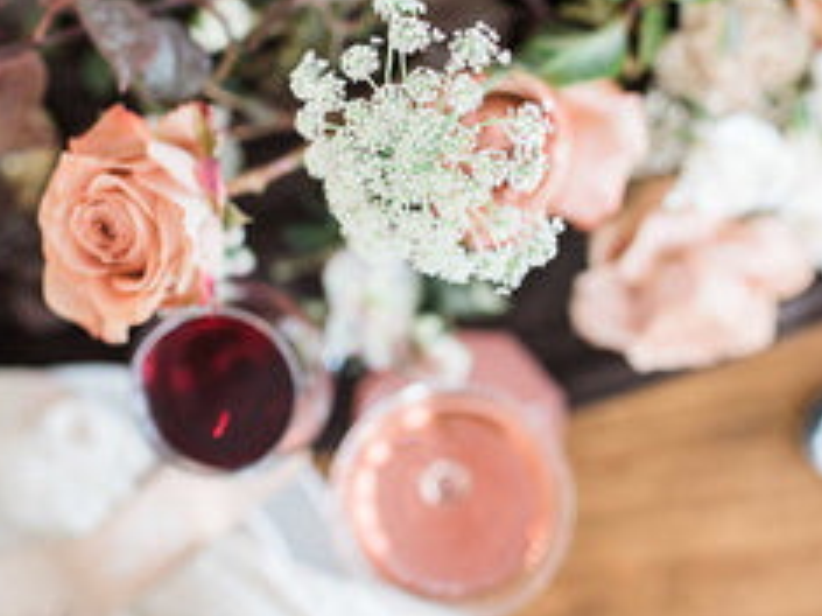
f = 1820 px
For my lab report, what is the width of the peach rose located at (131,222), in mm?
Something like 66 mm.

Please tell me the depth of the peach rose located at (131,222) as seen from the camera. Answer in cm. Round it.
Roughly 49 cm.

